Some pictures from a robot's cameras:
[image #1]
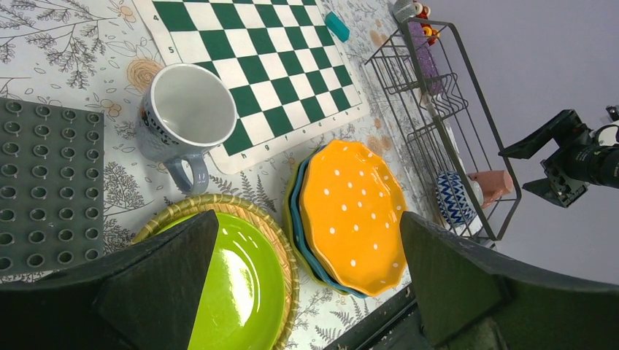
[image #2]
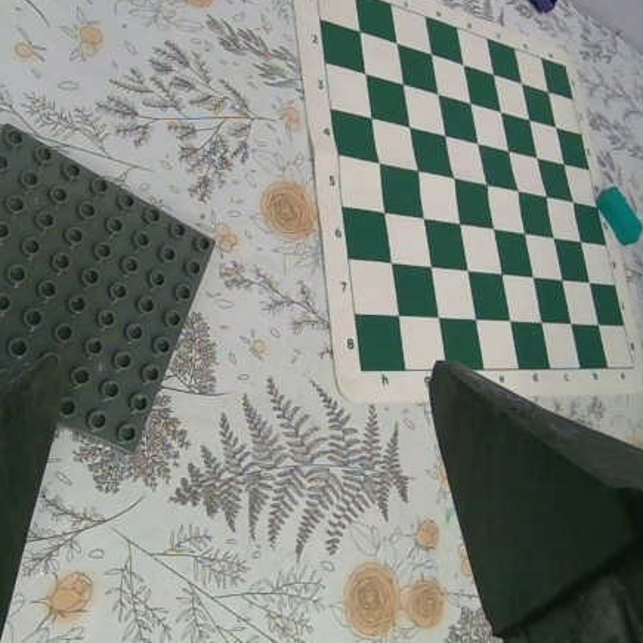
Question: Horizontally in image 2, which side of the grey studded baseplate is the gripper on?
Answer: Right

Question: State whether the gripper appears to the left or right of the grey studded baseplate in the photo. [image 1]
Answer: Right

